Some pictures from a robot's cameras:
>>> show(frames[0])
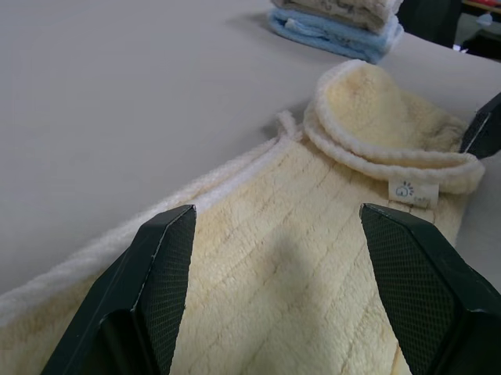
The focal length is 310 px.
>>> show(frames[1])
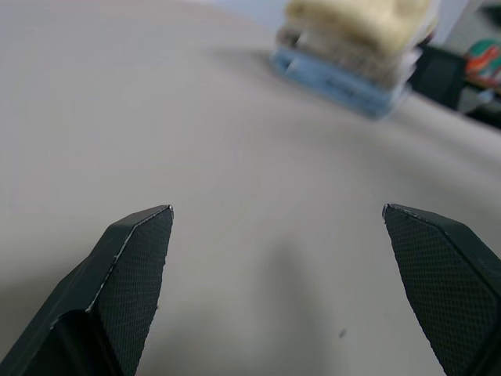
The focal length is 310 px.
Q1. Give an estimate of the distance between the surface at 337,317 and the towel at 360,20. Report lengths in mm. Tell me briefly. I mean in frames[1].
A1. ~331 millimetres

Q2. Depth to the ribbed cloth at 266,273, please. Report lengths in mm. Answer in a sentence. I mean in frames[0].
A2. It's 123 millimetres away.

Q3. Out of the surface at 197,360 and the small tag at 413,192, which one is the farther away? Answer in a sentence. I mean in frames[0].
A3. It would be the small tag at 413,192.

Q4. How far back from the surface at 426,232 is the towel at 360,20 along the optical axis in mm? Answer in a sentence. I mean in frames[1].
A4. The towel at 360,20 is 254 millimetres farther back.

